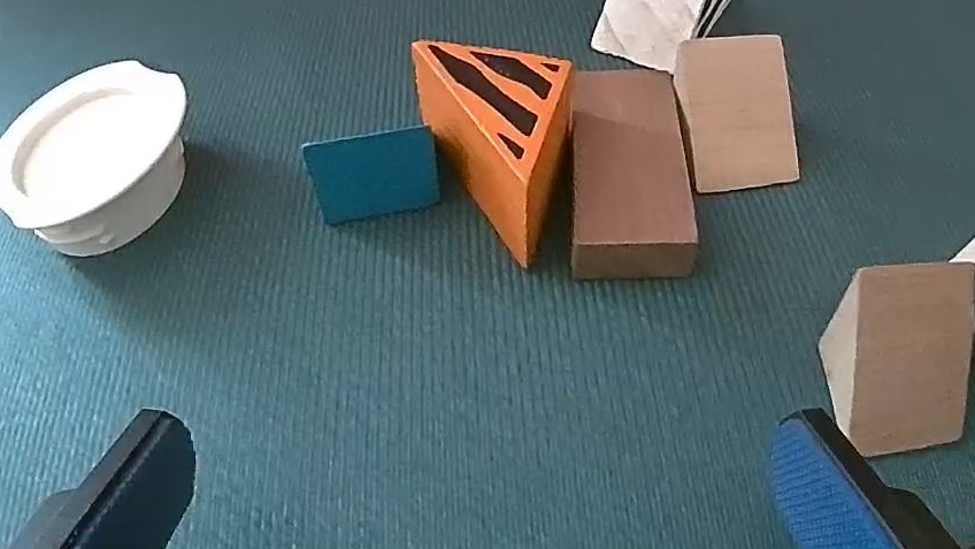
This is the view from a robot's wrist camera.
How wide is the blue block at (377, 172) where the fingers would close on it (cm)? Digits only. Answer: 2.9
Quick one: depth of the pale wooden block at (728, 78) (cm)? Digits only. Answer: 16.8
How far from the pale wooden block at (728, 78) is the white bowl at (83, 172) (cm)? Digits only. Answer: 16.7
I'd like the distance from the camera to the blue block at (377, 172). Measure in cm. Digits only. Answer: 16.1
